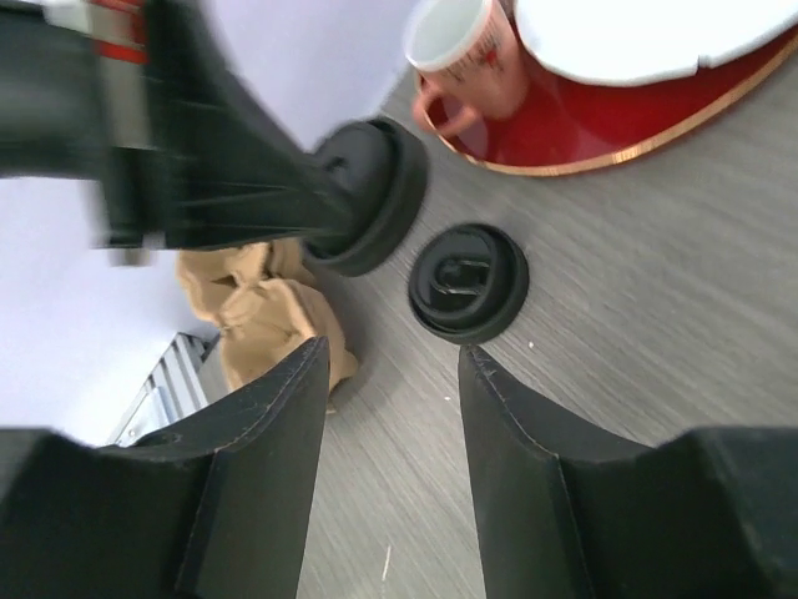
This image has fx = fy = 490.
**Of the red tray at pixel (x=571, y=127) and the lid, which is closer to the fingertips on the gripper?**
The lid.

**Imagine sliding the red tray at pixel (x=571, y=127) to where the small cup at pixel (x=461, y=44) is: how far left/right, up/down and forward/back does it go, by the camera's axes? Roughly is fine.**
Left 8 centimetres, up 4 centimetres, back 4 centimetres.

